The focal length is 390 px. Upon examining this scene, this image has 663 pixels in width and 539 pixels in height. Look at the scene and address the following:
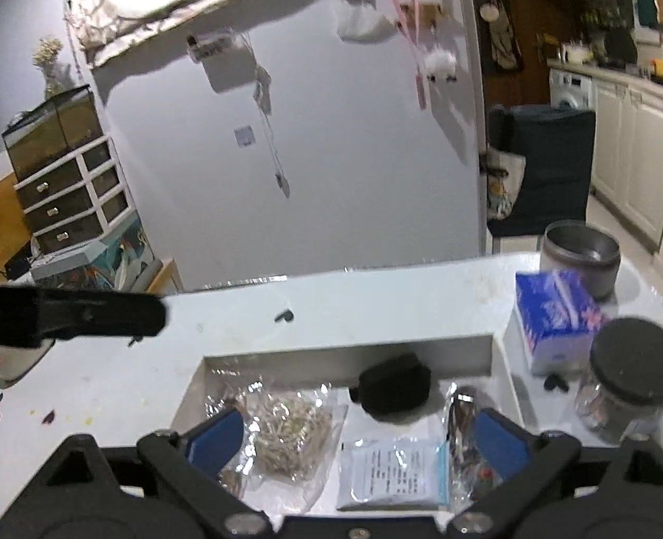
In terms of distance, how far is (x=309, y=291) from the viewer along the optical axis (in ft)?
1.85

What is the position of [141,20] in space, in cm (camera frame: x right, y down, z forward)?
(-55.8, -73.6, 85.8)

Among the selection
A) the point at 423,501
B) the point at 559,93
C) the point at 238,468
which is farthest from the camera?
the point at 559,93

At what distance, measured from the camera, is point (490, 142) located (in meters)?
1.09

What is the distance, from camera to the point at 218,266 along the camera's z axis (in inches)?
53.26

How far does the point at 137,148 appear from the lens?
113.7 centimetres

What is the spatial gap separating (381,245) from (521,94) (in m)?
2.35

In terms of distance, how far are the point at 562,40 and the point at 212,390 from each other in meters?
3.38

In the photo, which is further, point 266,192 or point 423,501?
point 266,192

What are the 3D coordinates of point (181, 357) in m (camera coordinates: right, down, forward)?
(-0.209, 0.117, 0.501)

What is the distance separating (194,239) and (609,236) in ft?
4.03

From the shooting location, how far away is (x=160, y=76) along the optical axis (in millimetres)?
1001

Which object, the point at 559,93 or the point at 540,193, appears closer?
the point at 540,193

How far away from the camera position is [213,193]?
1.21m

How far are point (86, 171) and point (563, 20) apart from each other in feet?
10.86

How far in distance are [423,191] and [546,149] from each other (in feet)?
1.39

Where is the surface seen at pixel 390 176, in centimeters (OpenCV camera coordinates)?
(17.1, -27.7, 112.1)

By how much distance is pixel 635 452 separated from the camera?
5.9 cm

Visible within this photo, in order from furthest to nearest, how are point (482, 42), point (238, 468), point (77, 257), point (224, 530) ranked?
point (482, 42)
point (77, 257)
point (238, 468)
point (224, 530)

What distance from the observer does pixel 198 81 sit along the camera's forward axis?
3.319ft

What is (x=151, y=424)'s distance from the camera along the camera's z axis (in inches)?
16.01

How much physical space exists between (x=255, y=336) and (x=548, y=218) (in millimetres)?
1098

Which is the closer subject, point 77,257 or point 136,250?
point 77,257
